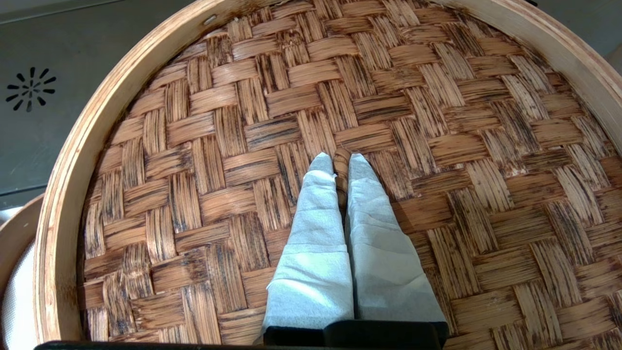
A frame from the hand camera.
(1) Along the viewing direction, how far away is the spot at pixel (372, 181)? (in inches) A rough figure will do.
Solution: 4 inches.
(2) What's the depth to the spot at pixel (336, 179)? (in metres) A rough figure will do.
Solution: 0.12 metres.
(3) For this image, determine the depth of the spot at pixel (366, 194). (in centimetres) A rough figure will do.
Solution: 11 centimetres.
